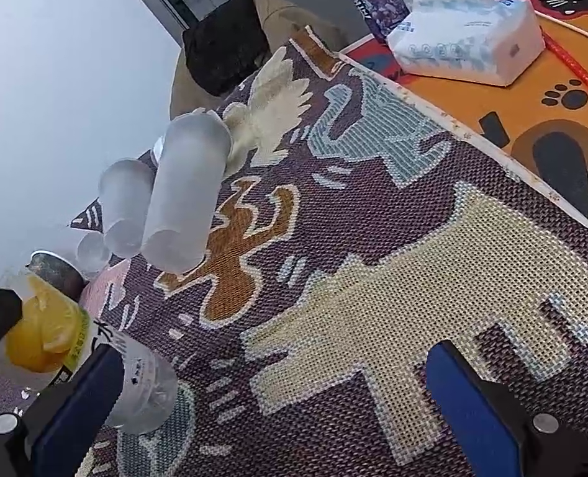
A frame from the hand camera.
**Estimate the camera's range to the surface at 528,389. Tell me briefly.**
The surface at 528,389 has a depth from the camera of 12.8 cm.

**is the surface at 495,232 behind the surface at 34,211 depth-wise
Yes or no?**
no

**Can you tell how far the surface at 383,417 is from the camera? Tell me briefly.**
From the lens, the surface at 383,417 is about 15.8 cm away.

